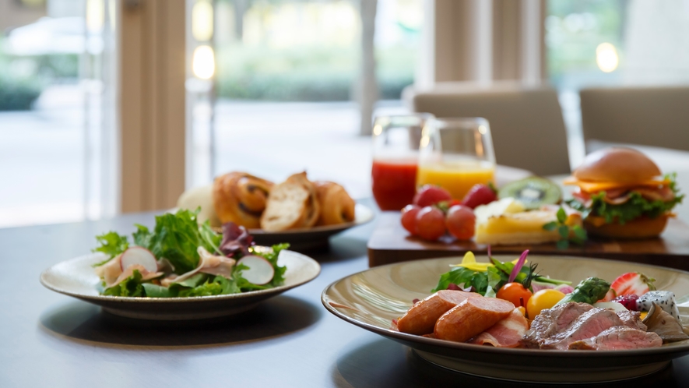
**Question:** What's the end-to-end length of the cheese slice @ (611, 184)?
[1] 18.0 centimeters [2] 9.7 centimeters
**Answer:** 2

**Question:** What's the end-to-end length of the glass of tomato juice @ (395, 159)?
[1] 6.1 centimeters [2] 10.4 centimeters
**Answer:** 2

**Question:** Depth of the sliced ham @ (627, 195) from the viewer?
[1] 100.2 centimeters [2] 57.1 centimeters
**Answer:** 1

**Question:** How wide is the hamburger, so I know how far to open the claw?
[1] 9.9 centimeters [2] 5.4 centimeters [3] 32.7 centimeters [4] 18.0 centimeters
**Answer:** 1

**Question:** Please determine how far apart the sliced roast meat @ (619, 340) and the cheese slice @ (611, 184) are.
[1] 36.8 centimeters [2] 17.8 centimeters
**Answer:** 1

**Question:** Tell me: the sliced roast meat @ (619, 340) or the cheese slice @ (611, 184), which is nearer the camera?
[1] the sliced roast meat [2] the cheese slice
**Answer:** 1

